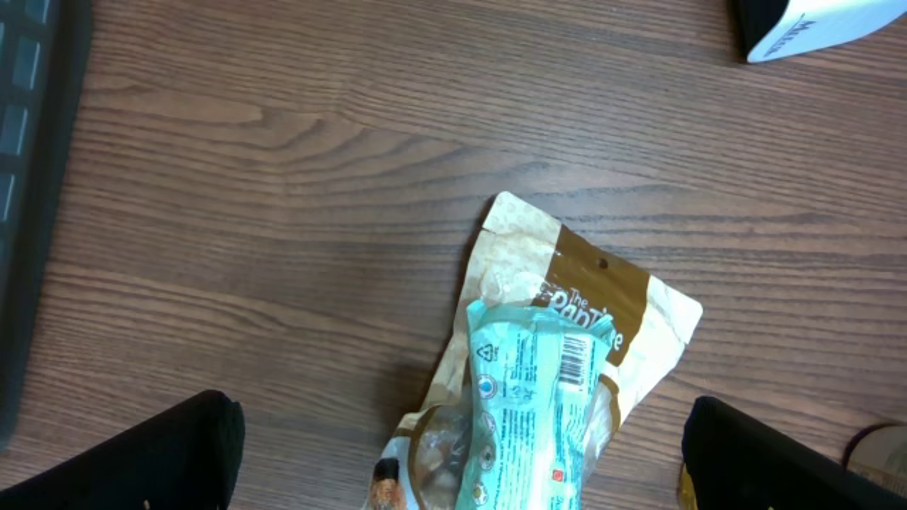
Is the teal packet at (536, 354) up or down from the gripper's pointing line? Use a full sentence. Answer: To aim directly at the teal packet at (536, 354), the end effector must shift, in its own frame, down.
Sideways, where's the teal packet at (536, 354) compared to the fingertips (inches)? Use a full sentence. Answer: The lateral shift required before the jaws line up with the teal packet at (536, 354) is 1.7in right.
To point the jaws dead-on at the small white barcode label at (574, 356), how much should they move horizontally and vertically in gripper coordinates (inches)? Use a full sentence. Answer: To line the gripper up with the small white barcode label at (574, 356) in its own frame, it should move 2.5in right and 3.2in down.
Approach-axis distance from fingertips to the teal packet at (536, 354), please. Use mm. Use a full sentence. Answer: To be level with the teal packet at (536, 354), the gripper must still advance 124mm.
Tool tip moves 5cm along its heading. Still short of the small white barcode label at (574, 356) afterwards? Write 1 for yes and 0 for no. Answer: 1
